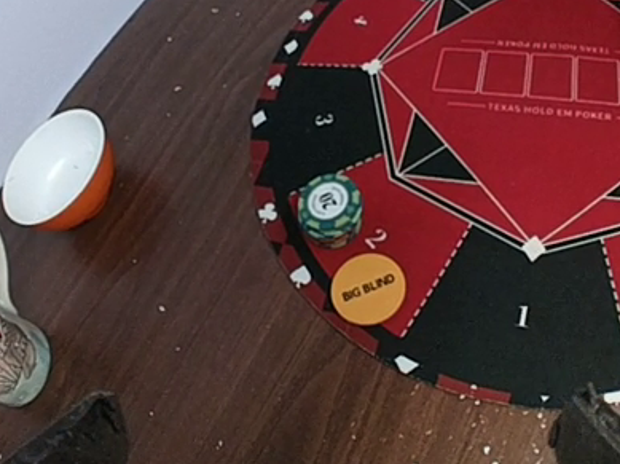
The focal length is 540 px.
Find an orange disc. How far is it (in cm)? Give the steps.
Location: (368, 286)
Opposite edges: (332, 289), (405, 289)
Size in the image = 405 − 332 = 73 px
True size ≈ 4.7 cm
Distance = focal length × true size ÷ size in the image = 540 × 4.7 ÷ 73 = 34.8 cm
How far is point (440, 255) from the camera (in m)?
0.337
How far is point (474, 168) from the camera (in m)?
0.366
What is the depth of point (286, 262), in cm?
36.5
